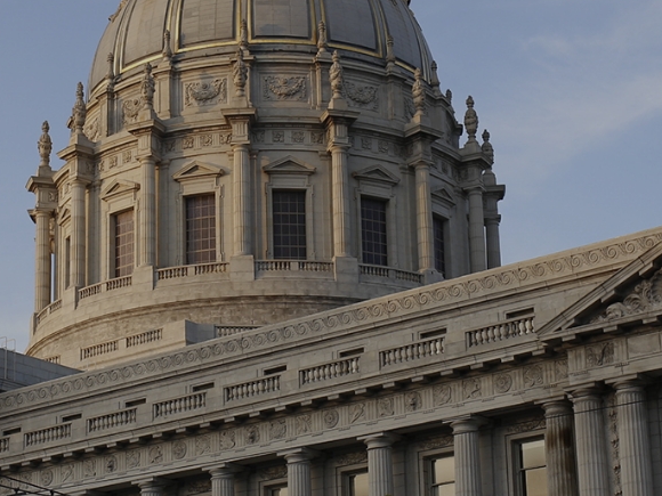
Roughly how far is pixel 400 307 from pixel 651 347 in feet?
38.6

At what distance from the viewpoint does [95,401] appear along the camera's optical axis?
2684 inches

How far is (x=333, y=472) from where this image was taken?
61813mm

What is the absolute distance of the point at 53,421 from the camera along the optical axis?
69.0 meters

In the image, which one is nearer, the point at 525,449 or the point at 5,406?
the point at 525,449

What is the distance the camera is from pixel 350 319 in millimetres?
63869

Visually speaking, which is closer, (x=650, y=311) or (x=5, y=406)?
(x=650, y=311)

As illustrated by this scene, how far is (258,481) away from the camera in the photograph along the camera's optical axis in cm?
6384

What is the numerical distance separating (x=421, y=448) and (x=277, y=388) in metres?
5.61

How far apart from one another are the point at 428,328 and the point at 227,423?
752 cm

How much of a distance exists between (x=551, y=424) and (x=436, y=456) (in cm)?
532

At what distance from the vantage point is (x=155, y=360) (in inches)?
2640

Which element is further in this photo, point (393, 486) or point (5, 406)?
point (5, 406)

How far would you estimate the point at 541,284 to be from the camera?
195 ft

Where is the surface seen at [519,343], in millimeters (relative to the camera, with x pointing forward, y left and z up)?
(56401, -5508, -2806)

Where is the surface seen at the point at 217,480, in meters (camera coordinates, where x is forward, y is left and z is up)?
(63.38, 3.75, -7.70)

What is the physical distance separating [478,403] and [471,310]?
452 centimetres

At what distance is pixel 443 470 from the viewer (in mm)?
59693

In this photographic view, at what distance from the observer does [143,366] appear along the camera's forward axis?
222ft

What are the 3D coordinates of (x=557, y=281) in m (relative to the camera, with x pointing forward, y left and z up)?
(58.94, -6.89, -1.02)

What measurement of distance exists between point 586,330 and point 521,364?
3.26 meters
